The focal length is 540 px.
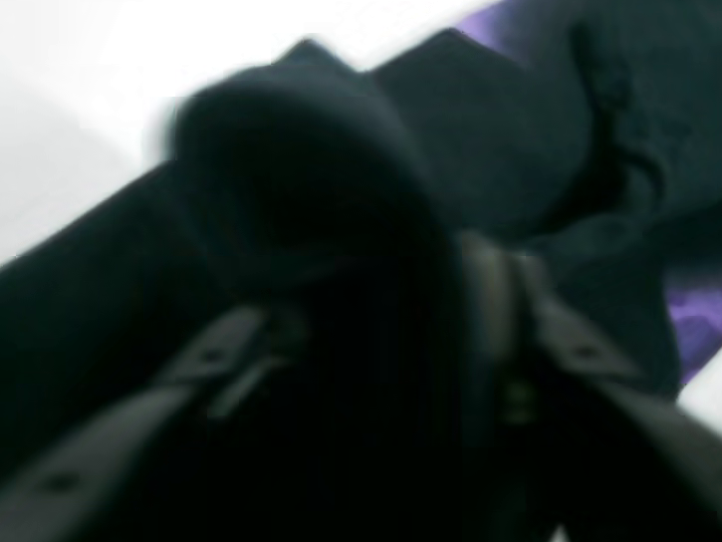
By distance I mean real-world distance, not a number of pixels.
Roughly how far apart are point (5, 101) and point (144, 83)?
35mm

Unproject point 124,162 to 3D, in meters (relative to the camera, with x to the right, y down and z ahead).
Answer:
(-0.065, -0.030, 0.159)

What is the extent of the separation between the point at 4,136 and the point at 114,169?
0.027 meters

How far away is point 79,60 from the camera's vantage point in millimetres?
159

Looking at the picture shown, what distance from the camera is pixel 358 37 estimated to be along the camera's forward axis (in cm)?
18.3

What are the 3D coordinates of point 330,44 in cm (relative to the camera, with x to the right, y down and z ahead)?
(-0.9, -7.3, 18.0)

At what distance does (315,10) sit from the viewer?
181 millimetres

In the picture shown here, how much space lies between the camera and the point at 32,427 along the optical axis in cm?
12.9

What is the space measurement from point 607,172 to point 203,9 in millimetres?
144

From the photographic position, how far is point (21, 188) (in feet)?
0.498

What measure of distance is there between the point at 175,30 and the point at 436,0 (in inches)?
3.47

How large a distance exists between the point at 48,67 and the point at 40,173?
0.030 m

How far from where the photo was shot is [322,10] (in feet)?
0.596

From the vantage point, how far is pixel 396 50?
186 millimetres

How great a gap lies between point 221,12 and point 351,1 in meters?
0.042

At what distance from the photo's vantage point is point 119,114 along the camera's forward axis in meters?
0.160

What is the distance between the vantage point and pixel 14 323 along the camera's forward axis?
13.2 centimetres

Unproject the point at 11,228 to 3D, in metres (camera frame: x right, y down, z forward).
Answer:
(-0.090, -0.011, 0.150)
